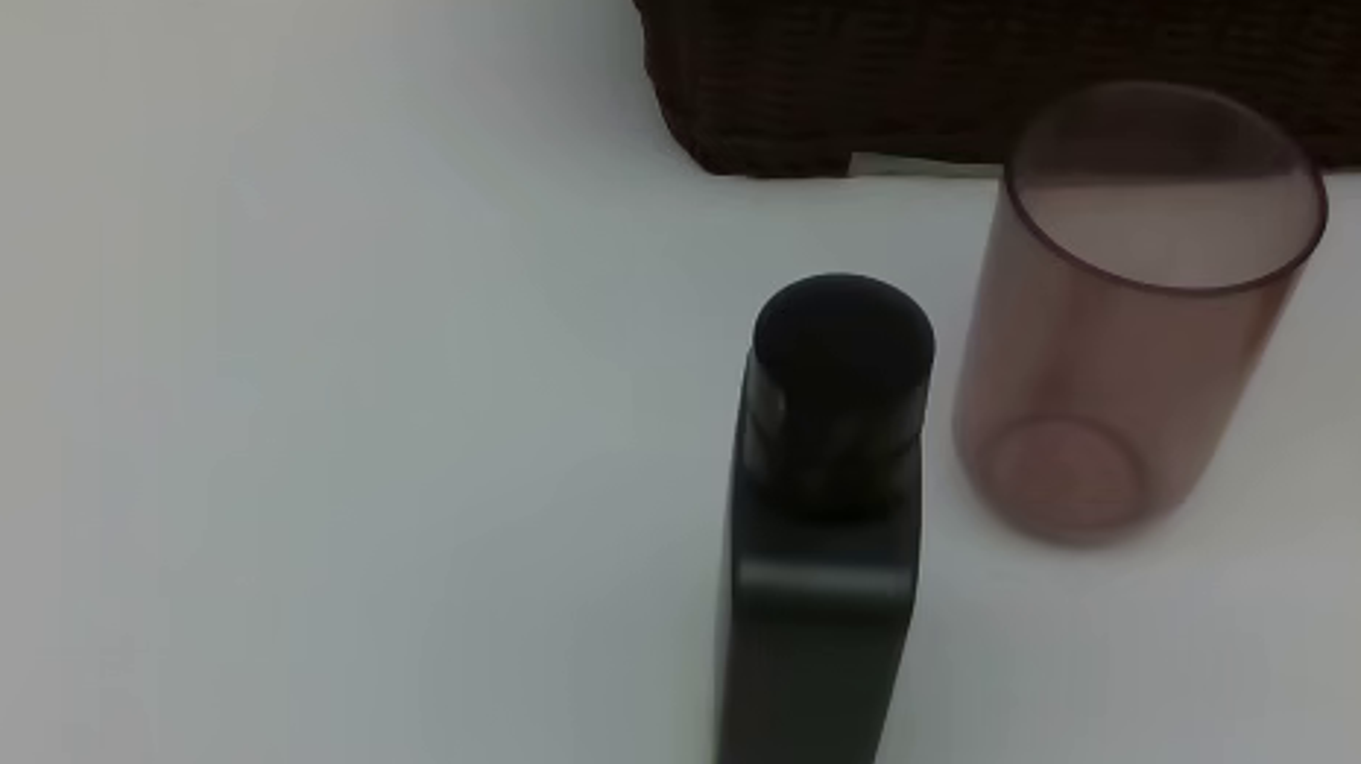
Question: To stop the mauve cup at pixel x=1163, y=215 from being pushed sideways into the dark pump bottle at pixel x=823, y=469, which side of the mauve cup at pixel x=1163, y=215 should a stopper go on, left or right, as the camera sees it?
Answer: Left.

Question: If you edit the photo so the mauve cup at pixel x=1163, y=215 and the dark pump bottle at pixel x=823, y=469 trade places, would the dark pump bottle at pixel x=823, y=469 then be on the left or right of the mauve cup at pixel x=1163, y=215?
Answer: Right.

